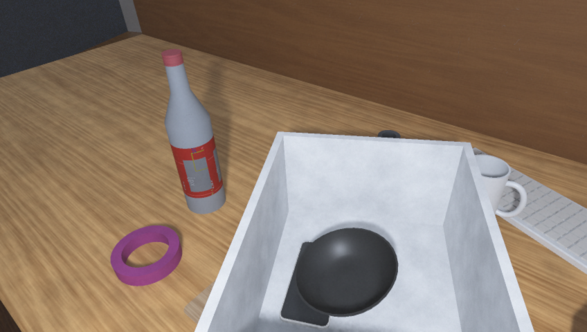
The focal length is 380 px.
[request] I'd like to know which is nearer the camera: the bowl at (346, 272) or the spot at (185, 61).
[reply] bowl at (346, 272)
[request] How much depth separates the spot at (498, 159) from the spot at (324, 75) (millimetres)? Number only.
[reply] 498
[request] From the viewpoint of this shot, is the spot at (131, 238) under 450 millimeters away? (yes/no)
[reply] no
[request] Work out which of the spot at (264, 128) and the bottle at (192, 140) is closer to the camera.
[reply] bottle at (192, 140)
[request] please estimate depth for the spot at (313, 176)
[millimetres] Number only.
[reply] 661
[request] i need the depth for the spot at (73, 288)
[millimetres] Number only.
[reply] 605
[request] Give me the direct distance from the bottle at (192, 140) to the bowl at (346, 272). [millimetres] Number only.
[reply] 325
